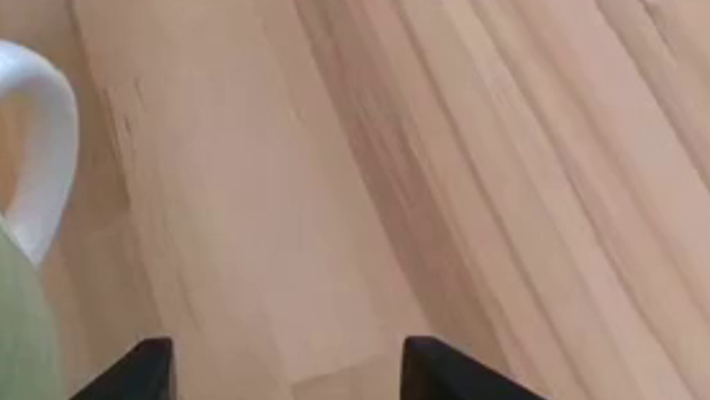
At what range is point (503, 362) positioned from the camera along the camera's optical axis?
1.248 feet

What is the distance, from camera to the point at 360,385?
37.2cm

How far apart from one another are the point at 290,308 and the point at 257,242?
0.037m

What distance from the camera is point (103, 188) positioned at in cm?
40.8

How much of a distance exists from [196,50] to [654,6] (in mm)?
240

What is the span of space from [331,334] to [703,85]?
0.224m

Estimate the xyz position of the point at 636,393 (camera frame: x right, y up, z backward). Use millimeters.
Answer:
(119, -84, -377)

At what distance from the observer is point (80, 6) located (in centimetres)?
45.4

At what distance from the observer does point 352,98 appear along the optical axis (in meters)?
0.435

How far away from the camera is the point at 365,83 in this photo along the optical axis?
17.27 inches

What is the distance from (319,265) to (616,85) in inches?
6.94

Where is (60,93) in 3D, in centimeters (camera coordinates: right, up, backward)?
(-6.6, 2.4, -17.9)

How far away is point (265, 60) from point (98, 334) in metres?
0.169

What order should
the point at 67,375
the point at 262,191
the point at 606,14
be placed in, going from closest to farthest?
the point at 67,375, the point at 262,191, the point at 606,14

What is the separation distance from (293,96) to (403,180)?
0.073m

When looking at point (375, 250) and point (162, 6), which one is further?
point (162, 6)

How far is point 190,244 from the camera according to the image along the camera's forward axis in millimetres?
397

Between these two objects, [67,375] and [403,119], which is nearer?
[67,375]

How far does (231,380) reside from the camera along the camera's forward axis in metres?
0.371

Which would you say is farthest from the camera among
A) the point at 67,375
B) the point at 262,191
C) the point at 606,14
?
the point at 606,14

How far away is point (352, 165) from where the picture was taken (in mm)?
419

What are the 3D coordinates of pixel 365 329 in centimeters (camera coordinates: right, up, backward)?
(0.3, -5.9, -38.4)

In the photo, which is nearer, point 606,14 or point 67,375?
point 67,375
